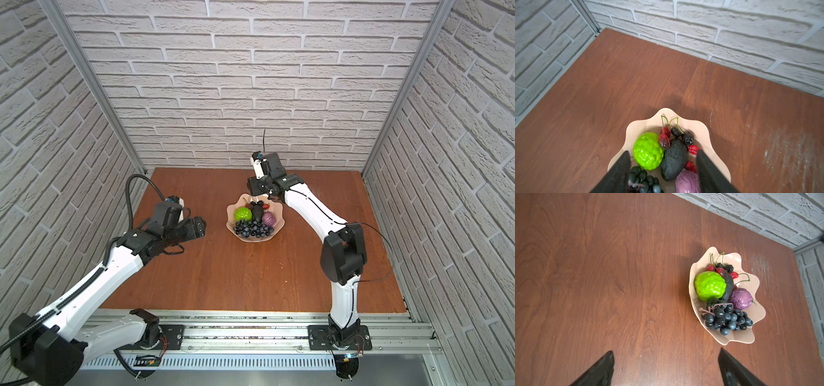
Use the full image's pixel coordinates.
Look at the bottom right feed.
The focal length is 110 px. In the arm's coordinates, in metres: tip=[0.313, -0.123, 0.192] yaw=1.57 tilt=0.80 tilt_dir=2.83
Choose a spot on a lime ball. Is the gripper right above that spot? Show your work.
Lime ball: pixel (709, 287)
Spot straight below the gripper: (642, 337)
Gap right in the image ≈ 0.152 m
Gap up in the image ≈ 0.111 m
Image right, in the arm's axes = (cos(yaw), sin(yaw)) = (cos(1.57), sin(1.57)) = (0.001, 1.000)
Image up, in the arm's axes = (-sin(yaw), cos(yaw)) = (-1.000, 0.001)
Move = gap right * image right + gap up * image up = 0.152 * (0.001, 1.000) + 0.111 * (-1.000, 0.001) = (-0.111, 0.152) m
Goal = tip + move = (0.313, -0.123) + (-0.111, 0.152) = (0.202, 0.029) m
Length of the move = sqrt((-0.111)^2 + 0.152^2) = 0.188 m
Lined up (within 0.02 m)? 0.188 >= 0.02, so no
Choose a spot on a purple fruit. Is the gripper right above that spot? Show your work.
Purple fruit: pixel (740, 298)
Spot straight below the gripper: (642, 337)
Gap right in the image ≈ 0.259 m
Gap up in the image ≈ 0.093 m
Image right, in the arm's axes = (cos(yaw), sin(yaw)) = (cos(1.57), sin(1.57)) = (0.001, 1.000)
Image up, in the arm's axes = (-sin(yaw), cos(yaw)) = (-1.000, 0.001)
Move = gap right * image right + gap up * image up = 0.259 * (0.001, 1.000) + 0.093 * (-1.000, 0.001) = (-0.093, 0.259) m
Goal = tip + move = (0.313, -0.123) + (-0.093, 0.259) = (0.220, 0.136) m
Length of the move = sqrt((-0.093)^2 + 0.259^2) = 0.275 m
Lined up (within 0.02 m)? 0.275 >= 0.02, so no
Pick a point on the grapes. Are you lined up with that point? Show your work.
Grapes: pixel (727, 316)
Spot straight below the gripper: (642, 337)
Gap right in the image ≈ 0.172 m
Gap up in the image ≈ 0.042 m
Image right, in the arm's axes = (cos(yaw), sin(yaw)) = (cos(1.57), sin(1.57)) = (0.001, 1.000)
Image up, in the arm's axes = (-sin(yaw), cos(yaw)) = (-1.000, 0.001)
Move = gap right * image right + gap up * image up = 0.172 * (0.001, 1.000) + 0.042 * (-1.000, 0.001) = (-0.042, 0.172) m
Goal = tip + move = (0.313, -0.123) + (-0.042, 0.172) = (0.271, 0.049) m
Length of the move = sqrt((-0.042)^2 + 0.172^2) = 0.177 m
Lined up (within 0.02 m)? 0.177 >= 0.02, so no
